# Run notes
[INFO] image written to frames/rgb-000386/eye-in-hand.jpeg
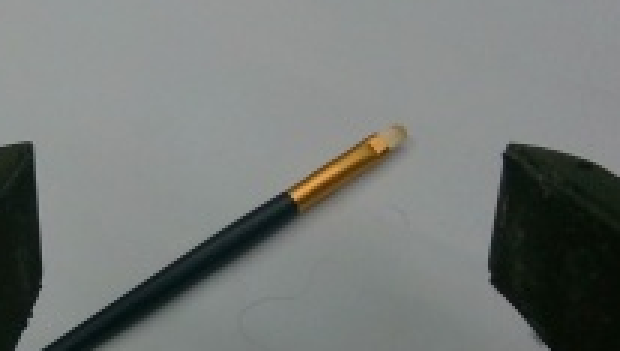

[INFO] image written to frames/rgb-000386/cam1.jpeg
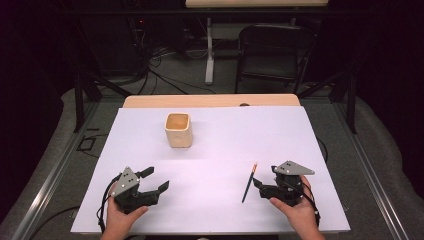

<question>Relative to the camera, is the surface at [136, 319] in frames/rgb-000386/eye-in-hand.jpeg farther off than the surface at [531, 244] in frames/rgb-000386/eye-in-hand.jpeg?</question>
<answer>yes</answer>
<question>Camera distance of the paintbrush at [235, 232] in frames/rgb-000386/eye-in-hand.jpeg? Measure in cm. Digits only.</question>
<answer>17.5</answer>
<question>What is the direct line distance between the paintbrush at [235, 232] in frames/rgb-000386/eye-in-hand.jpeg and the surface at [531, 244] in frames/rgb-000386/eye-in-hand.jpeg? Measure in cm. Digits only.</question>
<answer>9.5</answer>
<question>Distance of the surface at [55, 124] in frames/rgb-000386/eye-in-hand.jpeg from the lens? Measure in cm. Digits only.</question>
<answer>20.1</answer>
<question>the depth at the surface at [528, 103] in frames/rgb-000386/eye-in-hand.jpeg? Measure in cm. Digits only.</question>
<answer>21.6</answer>
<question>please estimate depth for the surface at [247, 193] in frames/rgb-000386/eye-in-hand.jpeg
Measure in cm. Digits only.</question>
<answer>19.0</answer>
